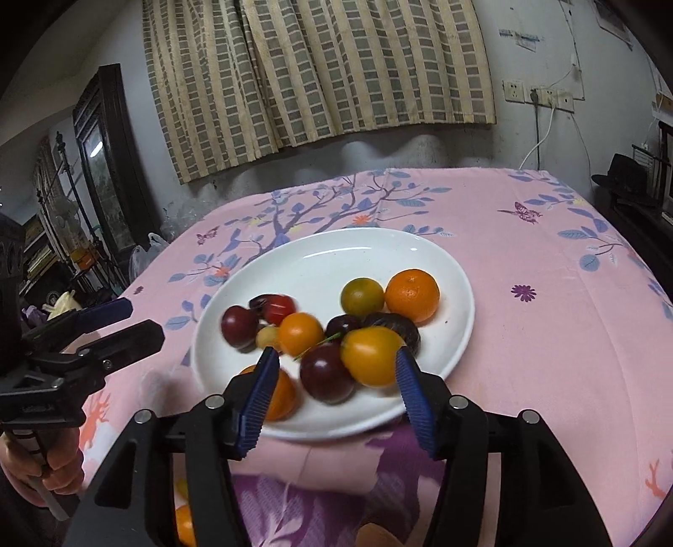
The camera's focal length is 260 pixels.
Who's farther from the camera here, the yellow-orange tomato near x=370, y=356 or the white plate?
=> In terms of distance to the camera, between the yellow-orange tomato near x=370, y=356 and the white plate the larger belongs to the white plate.
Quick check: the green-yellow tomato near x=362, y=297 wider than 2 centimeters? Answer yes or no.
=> yes
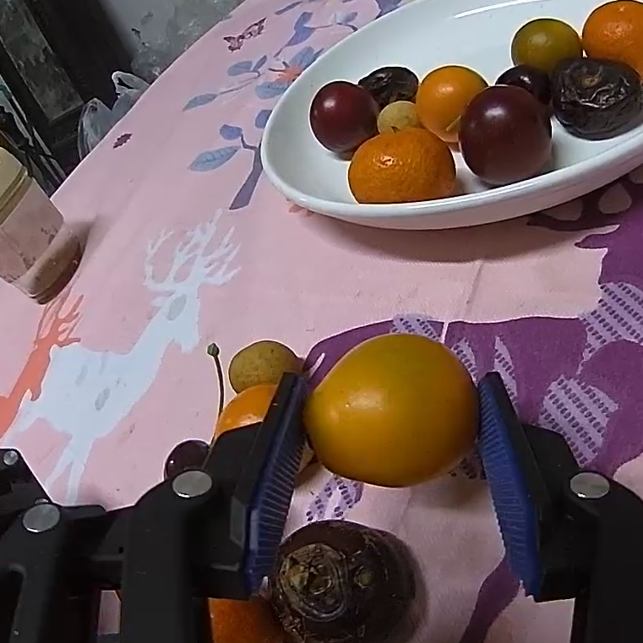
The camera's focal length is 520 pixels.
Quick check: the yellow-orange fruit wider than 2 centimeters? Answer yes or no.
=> yes
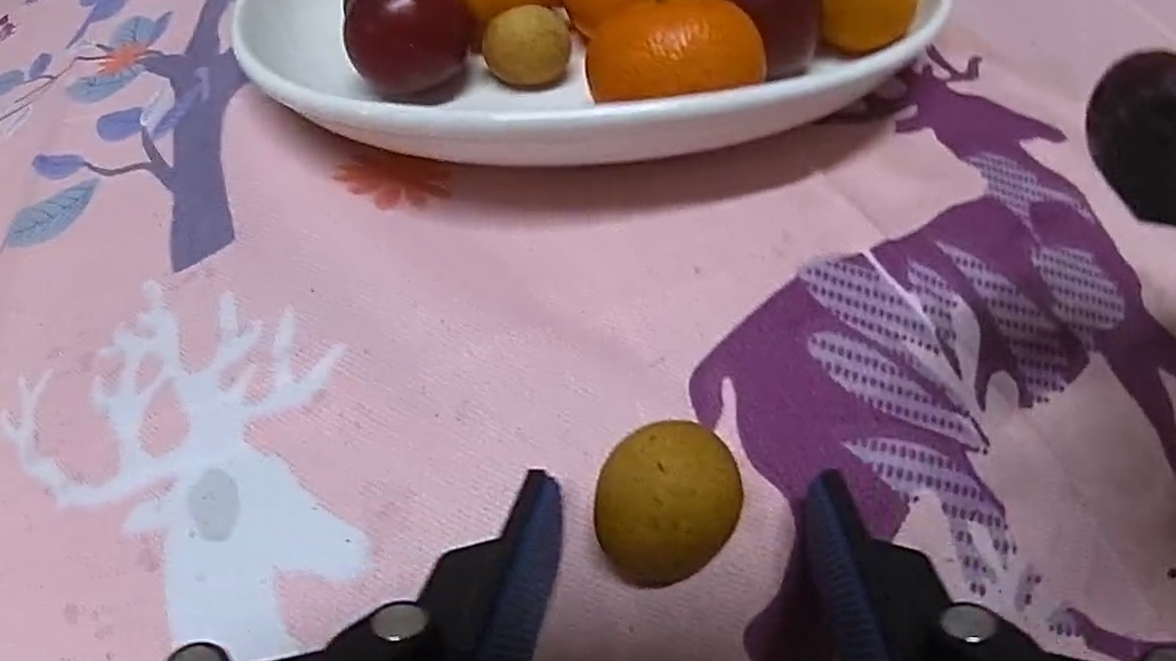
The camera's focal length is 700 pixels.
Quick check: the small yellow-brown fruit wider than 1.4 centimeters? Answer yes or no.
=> yes
